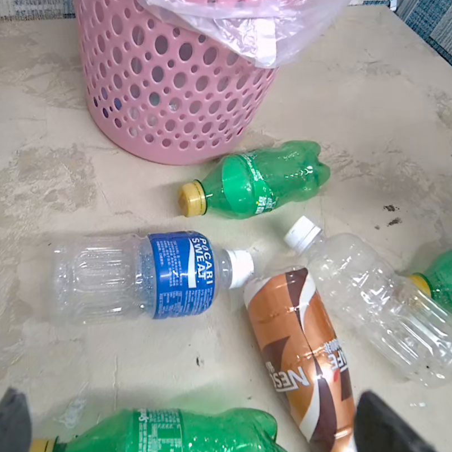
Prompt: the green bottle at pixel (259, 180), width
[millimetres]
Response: 55 millimetres.

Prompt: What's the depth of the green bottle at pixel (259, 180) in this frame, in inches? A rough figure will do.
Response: 14 inches.

